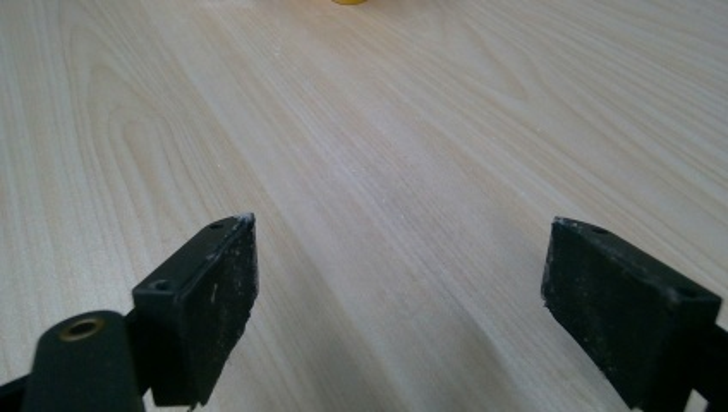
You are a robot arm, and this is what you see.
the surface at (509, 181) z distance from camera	16 centimetres.
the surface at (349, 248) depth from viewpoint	14 centimetres.
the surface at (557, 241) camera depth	9 centimetres.
